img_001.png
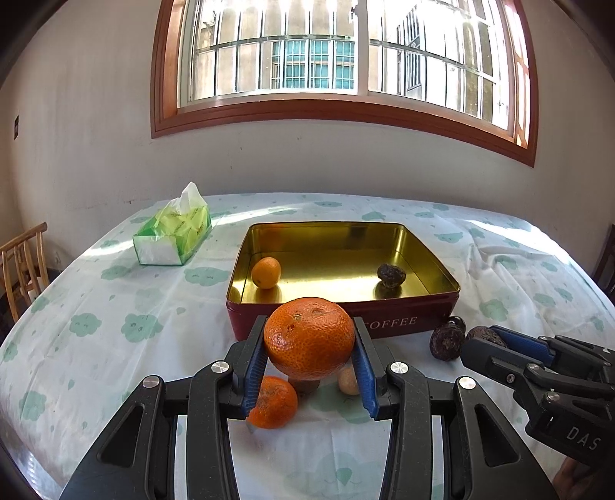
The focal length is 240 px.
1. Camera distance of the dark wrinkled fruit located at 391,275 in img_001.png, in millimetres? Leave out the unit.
277
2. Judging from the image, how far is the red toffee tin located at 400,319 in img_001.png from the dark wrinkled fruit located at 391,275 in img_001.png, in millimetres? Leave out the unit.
77
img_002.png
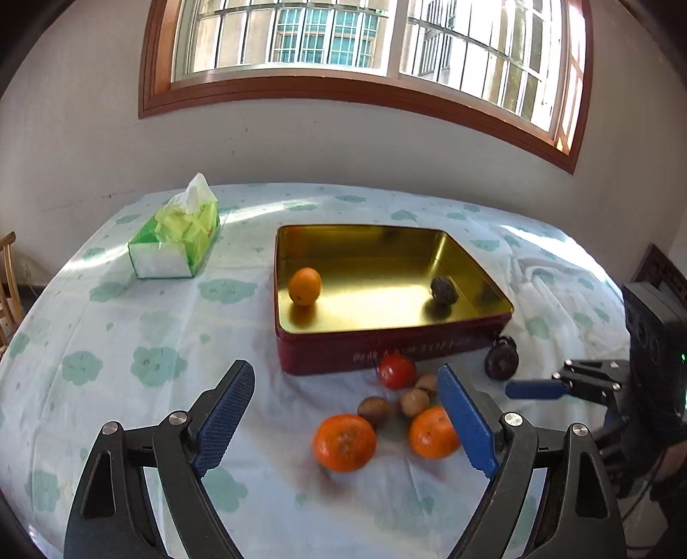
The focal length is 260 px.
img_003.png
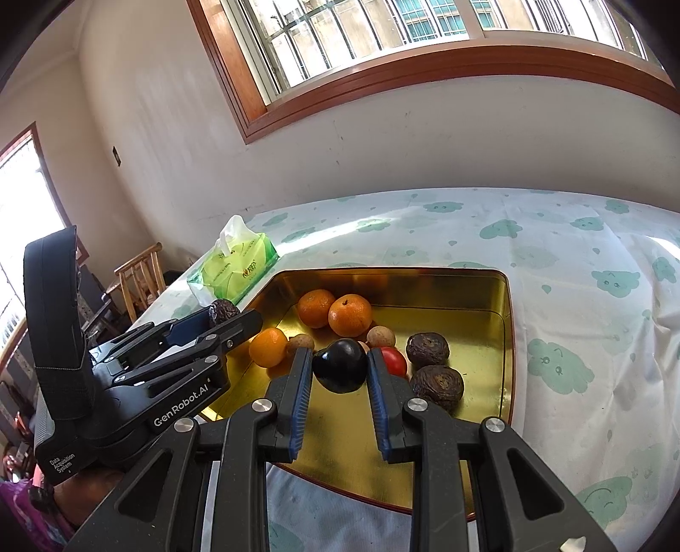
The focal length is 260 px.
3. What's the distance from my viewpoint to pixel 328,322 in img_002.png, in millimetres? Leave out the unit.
263
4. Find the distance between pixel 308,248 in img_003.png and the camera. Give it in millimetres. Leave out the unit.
428
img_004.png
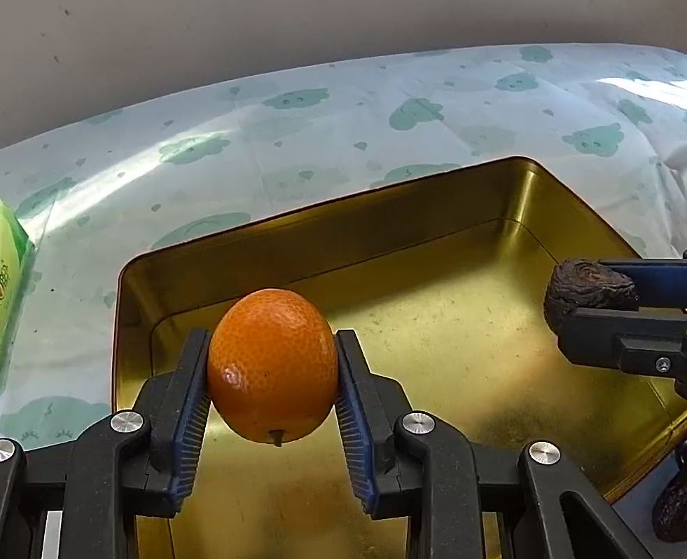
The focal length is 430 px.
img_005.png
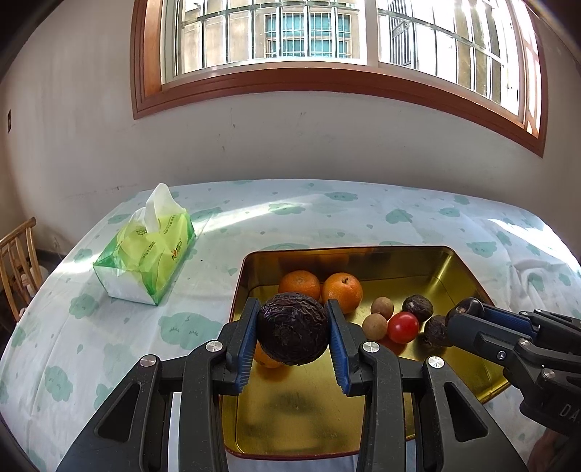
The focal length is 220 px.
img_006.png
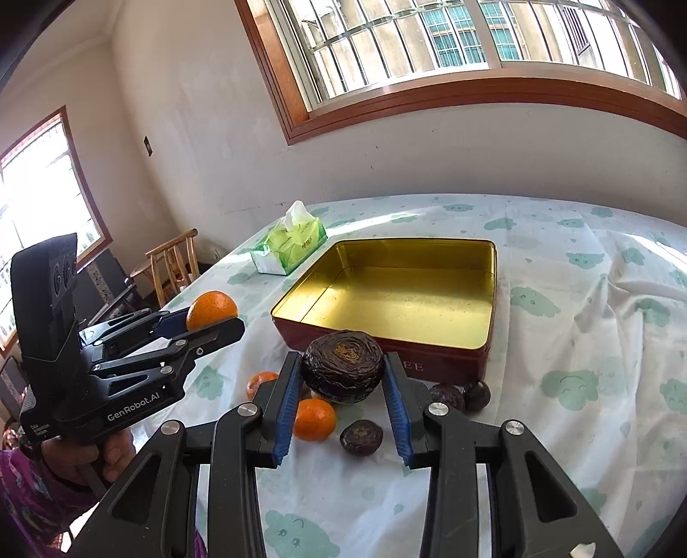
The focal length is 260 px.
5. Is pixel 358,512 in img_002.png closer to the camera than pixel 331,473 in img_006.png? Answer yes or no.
yes
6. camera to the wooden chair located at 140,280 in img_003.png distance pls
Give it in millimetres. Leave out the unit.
1069
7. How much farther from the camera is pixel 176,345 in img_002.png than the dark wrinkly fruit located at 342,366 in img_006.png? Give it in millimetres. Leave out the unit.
101
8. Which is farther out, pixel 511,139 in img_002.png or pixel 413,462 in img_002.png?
pixel 511,139 in img_002.png
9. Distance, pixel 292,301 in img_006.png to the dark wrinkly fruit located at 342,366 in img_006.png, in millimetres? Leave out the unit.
234
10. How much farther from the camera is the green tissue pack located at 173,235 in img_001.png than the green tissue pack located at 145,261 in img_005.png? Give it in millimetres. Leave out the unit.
101
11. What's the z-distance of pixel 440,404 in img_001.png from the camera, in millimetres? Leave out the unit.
61
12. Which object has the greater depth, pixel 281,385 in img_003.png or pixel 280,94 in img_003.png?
pixel 280,94 in img_003.png
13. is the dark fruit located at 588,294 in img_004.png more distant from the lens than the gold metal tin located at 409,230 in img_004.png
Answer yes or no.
no
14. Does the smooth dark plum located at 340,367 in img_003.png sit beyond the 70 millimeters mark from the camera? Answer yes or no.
yes
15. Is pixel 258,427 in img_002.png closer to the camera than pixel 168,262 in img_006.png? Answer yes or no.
yes
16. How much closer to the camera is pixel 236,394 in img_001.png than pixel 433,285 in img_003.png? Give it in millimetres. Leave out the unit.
147
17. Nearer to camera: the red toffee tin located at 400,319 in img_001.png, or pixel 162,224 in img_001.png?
red toffee tin located at 400,319 in img_001.png
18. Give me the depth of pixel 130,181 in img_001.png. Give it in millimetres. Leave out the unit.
744
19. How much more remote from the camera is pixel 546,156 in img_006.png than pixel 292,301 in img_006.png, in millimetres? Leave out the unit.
102
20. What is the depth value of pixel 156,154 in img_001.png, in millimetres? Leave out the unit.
692
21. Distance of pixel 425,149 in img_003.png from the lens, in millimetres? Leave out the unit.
515
